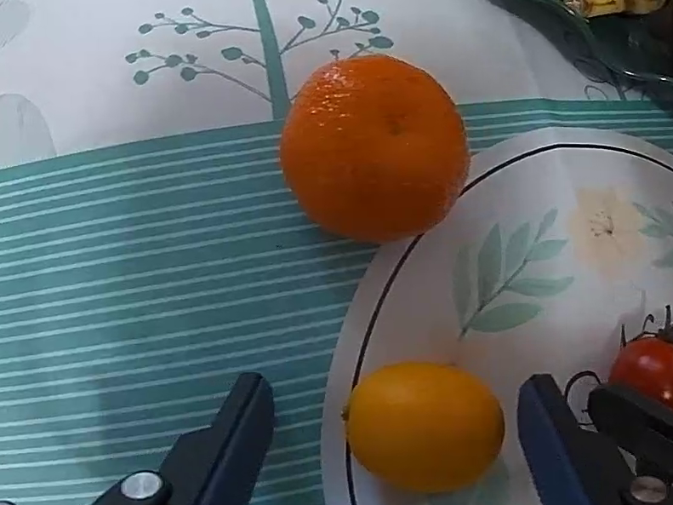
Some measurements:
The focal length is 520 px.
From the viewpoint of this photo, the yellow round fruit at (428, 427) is 4.2 inches away.
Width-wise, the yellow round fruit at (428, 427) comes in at 1.4 inches.
